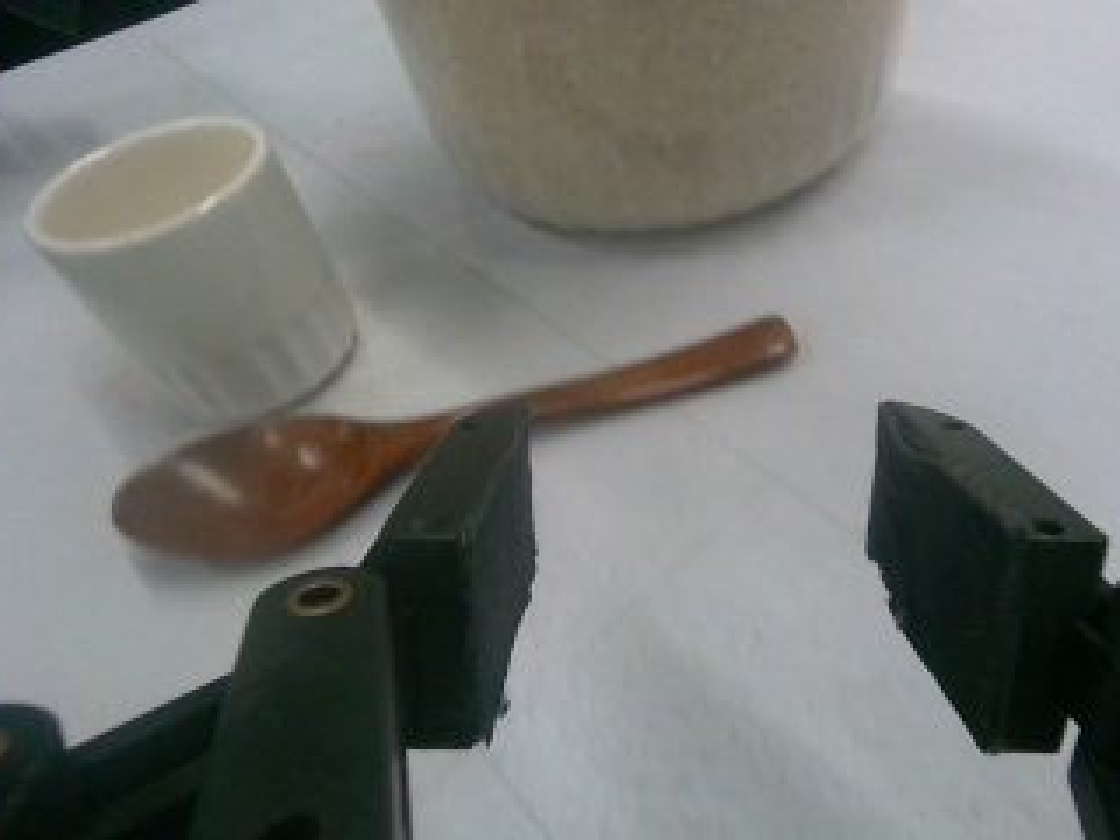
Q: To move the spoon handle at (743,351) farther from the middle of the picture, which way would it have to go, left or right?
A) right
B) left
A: A
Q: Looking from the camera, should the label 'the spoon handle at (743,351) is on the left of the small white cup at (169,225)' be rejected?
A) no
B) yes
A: B
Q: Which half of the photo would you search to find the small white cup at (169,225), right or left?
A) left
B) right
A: A
